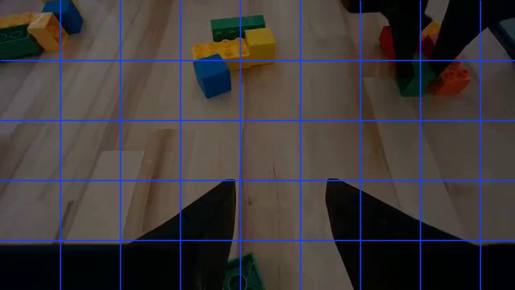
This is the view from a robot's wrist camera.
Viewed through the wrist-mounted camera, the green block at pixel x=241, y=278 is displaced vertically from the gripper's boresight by 3.4 in down.
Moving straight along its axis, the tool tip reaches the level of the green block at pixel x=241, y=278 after 1.4 in.
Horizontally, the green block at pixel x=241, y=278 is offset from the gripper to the left.
